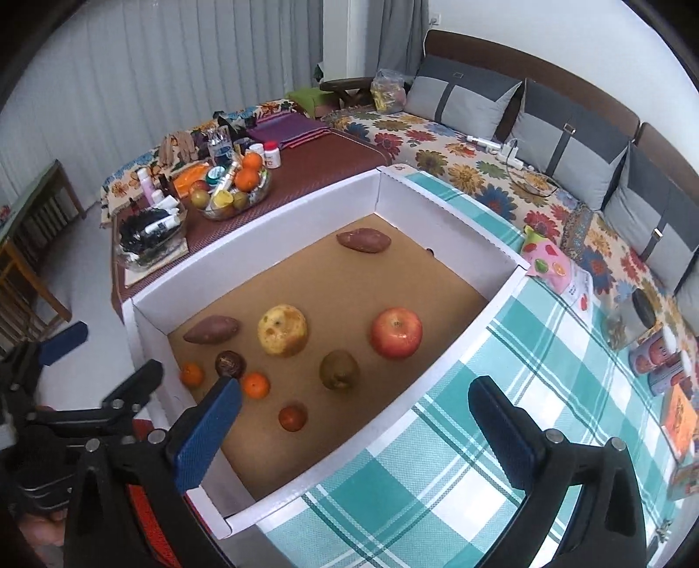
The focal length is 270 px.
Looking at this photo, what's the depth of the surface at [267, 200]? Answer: 67 cm
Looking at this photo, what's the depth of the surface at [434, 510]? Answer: 24 cm
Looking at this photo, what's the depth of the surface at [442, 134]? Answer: 102 cm
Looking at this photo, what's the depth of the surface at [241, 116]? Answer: 94 cm
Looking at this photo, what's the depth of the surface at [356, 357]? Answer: 35 cm
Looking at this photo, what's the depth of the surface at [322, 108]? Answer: 122 cm
